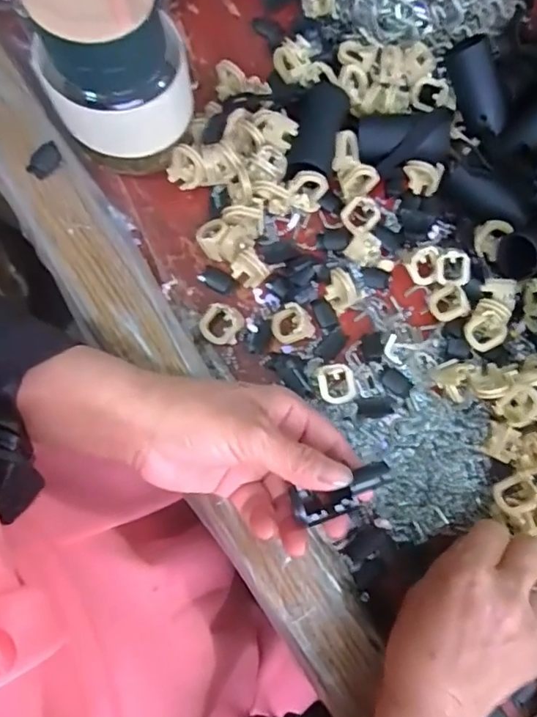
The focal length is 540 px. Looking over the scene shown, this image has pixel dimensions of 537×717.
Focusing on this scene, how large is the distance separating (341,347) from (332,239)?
7.6 cm

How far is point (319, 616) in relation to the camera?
301mm

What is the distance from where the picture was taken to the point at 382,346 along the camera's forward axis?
34.9 cm

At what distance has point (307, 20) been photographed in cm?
40.1

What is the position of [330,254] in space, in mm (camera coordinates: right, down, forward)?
(44, -70, 366)

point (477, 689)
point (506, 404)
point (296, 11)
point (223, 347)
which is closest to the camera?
point (477, 689)

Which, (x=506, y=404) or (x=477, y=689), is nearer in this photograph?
(x=477, y=689)

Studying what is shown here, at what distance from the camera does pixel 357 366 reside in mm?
348

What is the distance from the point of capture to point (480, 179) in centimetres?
34.4

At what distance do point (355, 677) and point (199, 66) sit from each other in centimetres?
41.0

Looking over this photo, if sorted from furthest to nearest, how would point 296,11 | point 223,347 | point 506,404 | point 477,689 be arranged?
point 296,11 → point 223,347 → point 506,404 → point 477,689

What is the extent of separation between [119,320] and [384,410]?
0.558ft

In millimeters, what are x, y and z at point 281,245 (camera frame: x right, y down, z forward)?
(12, -75, 369)

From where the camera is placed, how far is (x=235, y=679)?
364 millimetres

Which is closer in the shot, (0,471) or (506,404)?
(0,471)

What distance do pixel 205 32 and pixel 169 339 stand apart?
23.4 cm

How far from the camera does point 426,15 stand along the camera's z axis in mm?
385

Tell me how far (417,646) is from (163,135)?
0.316 metres

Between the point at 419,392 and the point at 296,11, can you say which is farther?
the point at 296,11

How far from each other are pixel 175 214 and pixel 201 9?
16.3 cm

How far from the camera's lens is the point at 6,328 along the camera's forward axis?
261mm

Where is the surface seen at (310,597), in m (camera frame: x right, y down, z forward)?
(0.026, 0.136, 0.304)

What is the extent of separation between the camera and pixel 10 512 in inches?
10.59
